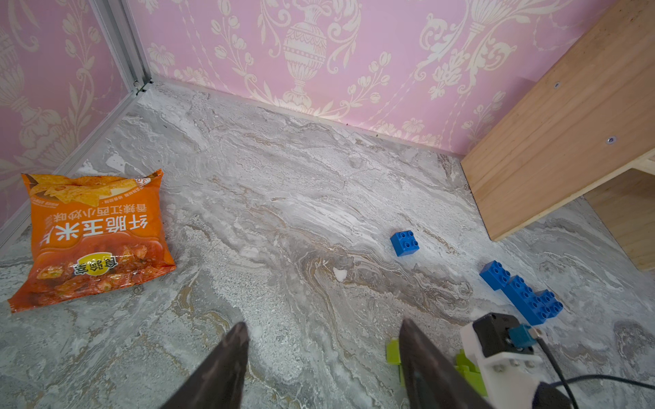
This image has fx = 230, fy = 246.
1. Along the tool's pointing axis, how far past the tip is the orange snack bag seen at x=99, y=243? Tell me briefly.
5.1 in along the approach axis.
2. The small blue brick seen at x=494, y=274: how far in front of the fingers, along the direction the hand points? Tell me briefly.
8.7 in.
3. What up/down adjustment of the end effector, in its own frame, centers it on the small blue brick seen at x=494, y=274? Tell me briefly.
Move the gripper 7.2 in down.
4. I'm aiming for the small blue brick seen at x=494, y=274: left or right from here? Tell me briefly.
Confirmed: right.
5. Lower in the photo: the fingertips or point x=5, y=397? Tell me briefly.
Point x=5, y=397 is lower in the photo.
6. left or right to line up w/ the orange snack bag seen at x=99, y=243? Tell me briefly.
I'm going with left.
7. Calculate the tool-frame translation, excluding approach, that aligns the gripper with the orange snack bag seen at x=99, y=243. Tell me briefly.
Shift 9.2 in left and 2.2 in down.
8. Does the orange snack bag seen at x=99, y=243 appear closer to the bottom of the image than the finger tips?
No.
